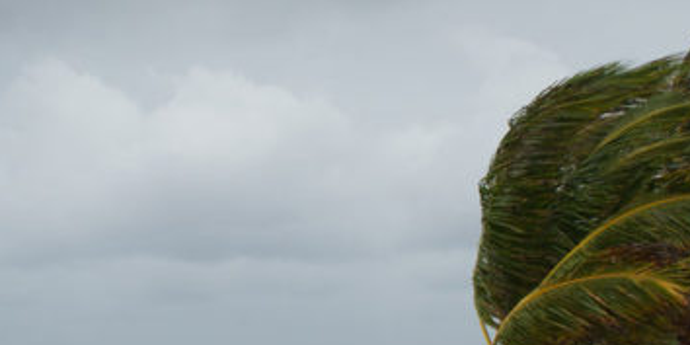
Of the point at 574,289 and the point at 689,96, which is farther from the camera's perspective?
the point at 689,96

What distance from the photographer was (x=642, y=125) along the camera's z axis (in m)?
11.5

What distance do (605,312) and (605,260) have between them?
2.92ft

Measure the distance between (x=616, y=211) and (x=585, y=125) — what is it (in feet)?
3.22

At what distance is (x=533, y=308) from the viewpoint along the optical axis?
414 inches

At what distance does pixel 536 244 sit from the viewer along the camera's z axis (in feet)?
37.6

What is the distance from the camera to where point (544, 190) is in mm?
11490

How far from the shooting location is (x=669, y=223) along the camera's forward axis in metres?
10.9

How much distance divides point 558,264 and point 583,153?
1.61 meters

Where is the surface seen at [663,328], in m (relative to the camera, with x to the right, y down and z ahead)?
(3.40, 1.69, 11.94)

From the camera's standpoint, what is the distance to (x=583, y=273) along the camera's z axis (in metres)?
10.8

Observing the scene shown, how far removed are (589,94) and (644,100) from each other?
1.17 meters

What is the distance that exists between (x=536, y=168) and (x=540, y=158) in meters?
0.11

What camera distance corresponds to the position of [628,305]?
10.3m

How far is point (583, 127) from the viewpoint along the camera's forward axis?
11623 mm

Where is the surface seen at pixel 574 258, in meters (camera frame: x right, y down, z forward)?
(2.20, 0.84, 10.68)

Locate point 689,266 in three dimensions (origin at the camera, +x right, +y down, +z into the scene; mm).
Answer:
(3344, 934, 10951)

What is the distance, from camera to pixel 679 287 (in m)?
9.98

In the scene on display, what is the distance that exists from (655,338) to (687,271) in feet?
6.17
